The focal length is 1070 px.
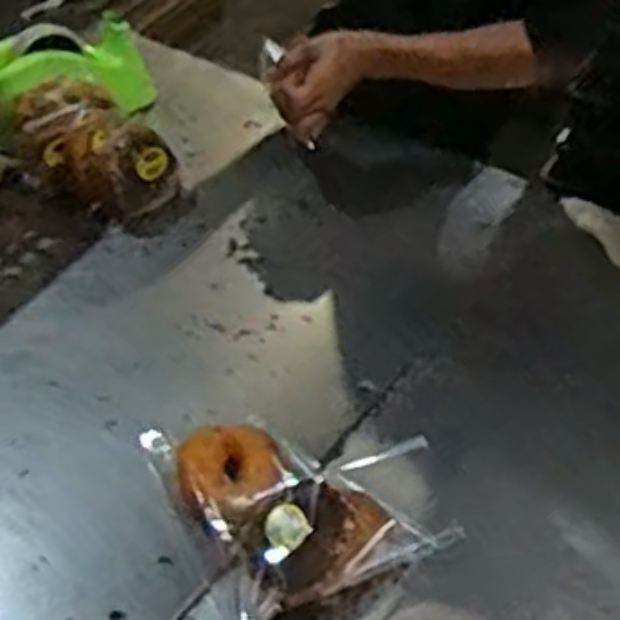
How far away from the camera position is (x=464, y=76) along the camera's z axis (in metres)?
1.191

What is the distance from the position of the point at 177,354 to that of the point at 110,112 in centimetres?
31.1

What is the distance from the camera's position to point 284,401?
995 mm

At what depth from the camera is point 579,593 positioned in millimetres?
827

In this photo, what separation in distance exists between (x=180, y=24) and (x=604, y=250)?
1582mm

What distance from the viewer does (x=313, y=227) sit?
1.175 meters

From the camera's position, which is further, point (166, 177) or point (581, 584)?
point (166, 177)

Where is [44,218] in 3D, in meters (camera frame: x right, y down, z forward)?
(-0.279, -0.096, 1.167)

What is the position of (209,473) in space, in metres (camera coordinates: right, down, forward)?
(-0.082, 0.135, 0.886)

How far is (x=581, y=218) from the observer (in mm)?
1197

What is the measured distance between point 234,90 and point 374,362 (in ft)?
1.490

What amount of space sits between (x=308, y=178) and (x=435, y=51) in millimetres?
203

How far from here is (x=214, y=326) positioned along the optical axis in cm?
105.2

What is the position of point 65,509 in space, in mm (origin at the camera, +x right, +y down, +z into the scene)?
(-201, 165, 896)

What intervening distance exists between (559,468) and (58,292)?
53.0cm

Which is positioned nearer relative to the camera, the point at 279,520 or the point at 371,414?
the point at 279,520

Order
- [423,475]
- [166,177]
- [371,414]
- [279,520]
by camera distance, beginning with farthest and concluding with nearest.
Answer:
1. [166,177]
2. [371,414]
3. [423,475]
4. [279,520]

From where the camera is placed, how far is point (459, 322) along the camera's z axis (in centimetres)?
104.3

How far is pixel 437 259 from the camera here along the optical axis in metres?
1.131

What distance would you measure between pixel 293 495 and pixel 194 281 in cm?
34.7

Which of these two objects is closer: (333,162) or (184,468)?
(184,468)

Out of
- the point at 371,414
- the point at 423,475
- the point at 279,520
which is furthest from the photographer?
the point at 371,414

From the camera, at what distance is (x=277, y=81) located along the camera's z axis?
1.148 metres
